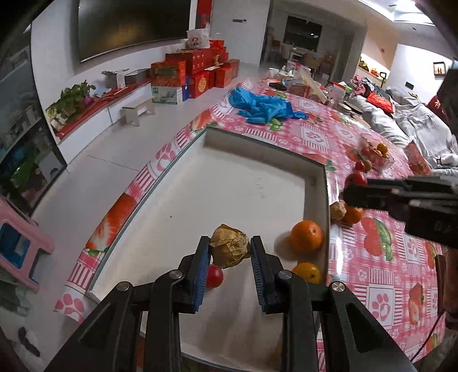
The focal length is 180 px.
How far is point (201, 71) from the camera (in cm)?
172.0
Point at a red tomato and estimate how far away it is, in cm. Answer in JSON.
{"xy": [215, 276], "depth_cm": 15.1}
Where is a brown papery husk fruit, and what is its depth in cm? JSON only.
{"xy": [229, 252], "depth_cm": 10.2}
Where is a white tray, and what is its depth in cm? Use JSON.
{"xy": [215, 183], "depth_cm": 24.7}
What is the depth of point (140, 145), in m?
1.17
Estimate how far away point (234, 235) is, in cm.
11.0
